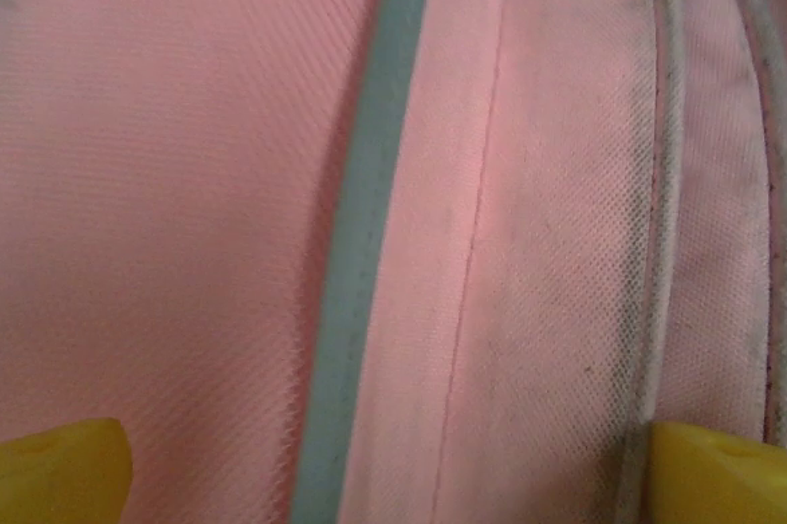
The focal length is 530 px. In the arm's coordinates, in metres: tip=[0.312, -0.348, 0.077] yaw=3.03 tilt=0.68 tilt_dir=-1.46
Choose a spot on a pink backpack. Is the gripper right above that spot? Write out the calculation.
Pink backpack: pixel (382, 370)
Going straight down, the gripper lands at: (387, 445)
Error right in the picture ~ 0.000 m
Error up in the picture ~ 0.013 m
Picture right, in the arm's axes = (cos(yaw), sin(yaw)) = (cos(3.03), sin(3.03)) = (-0.994, 0.111)
Picture up, in the arm's axes = (-sin(yaw), cos(yaw)) = (-0.111, -0.994)
Move = error right * picture right + error up * picture up = 0.000 * (-0.994, 0.111) + 0.013 * (-0.111, -0.994) = (-0.001, -0.013) m
Target = tip + move = (0.312, -0.348) + (-0.001, -0.013) = (0.311, -0.361) m
Length of the move = sqrt((-0.001)**2 + (-0.013)**2) = 0.013 m
Lined up (within 0.02 m)? 0.013 < 0.02, so yes
